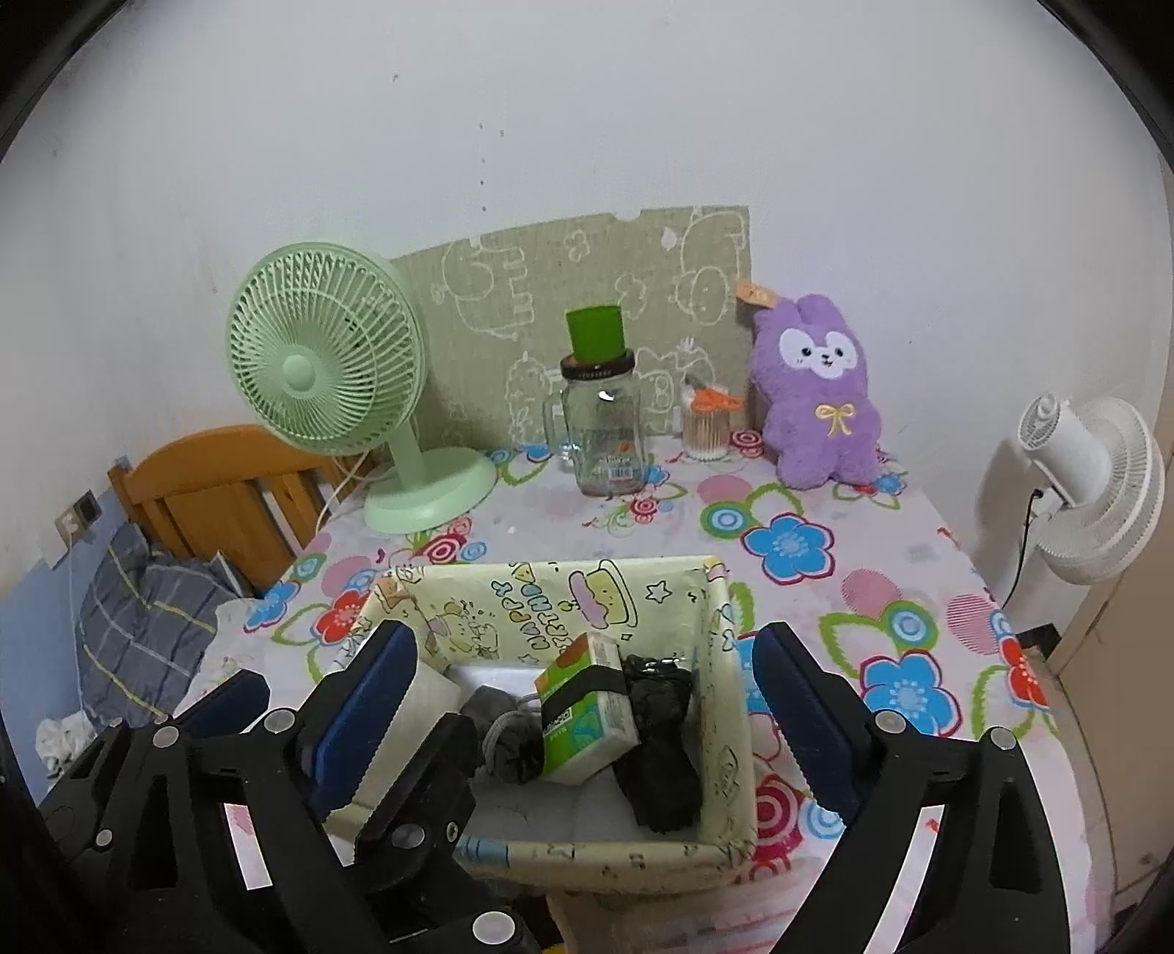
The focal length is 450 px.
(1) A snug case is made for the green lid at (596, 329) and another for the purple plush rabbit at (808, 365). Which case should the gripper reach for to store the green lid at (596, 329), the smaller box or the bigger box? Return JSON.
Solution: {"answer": "the smaller box"}
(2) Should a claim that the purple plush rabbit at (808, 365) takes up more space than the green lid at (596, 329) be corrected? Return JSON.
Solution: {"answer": "no"}
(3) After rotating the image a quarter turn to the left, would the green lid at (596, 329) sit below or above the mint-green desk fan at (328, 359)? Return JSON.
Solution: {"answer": "above"}
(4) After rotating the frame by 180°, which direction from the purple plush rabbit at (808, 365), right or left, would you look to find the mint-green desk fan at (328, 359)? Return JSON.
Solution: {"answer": "right"}
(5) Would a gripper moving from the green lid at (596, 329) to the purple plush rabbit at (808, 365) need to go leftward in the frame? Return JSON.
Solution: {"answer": "no"}
